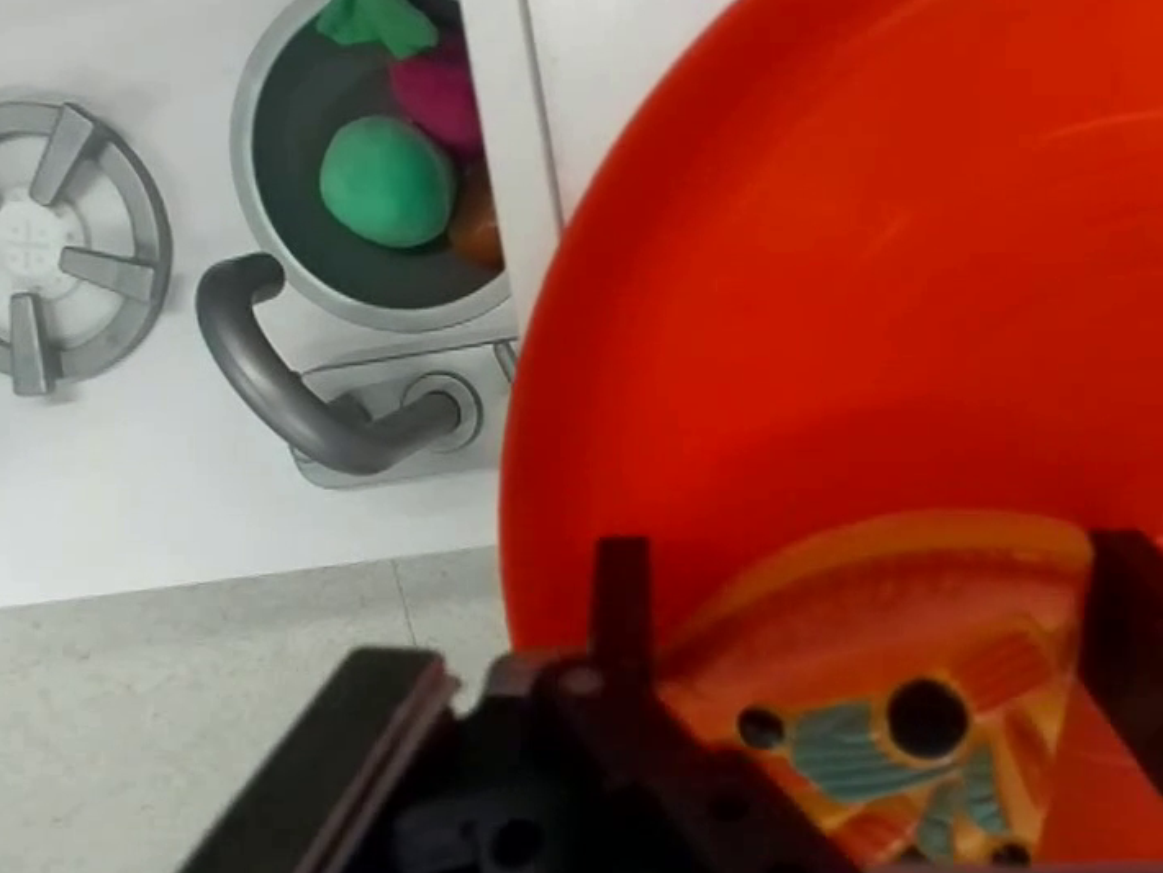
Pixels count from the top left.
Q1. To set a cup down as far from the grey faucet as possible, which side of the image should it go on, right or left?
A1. right

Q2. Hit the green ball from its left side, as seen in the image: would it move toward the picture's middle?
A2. yes

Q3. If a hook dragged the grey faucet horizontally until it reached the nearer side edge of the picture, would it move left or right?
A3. left

